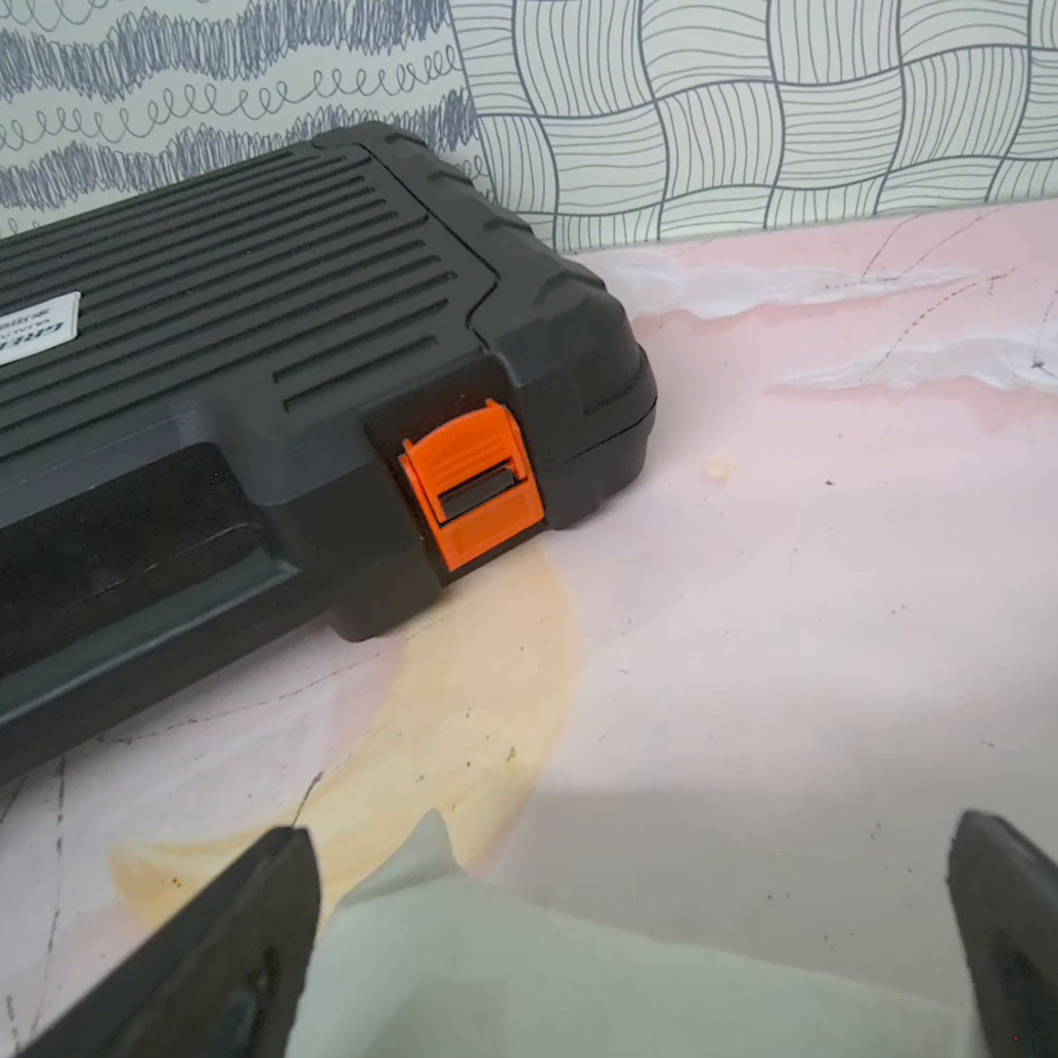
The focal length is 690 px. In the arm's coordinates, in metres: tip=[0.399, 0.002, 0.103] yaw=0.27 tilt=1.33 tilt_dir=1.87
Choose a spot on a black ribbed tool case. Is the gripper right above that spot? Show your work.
Black ribbed tool case: at (340, 391)
Where the gripper would land: (677, 1039)
Error right in the picture ≈ -0.087 m
Error up in the picture ≈ 0.128 m
Picture right, in the arm's axes = (cos(yaw), sin(yaw)) = (cos(0.27), sin(0.27)) = (0.964, 0.267)
Picture up, in the arm's axes = (-sin(yaw), cos(yaw)) = (-0.267, 0.964)
Move = error right × picture right + error up × picture up = -0.087 × (0.964, 0.267) + 0.128 × (-0.267, 0.964) = (-0.118, 0.100) m
Target = tip + move = (0.399, 0.002) + (-0.118, 0.100) = (0.281, 0.102) m
Distance to move = √((-0.118)² + 0.100²) = 0.155 m
Lined up (within 0.02 m)? 0.155 ≥ 0.02, so no
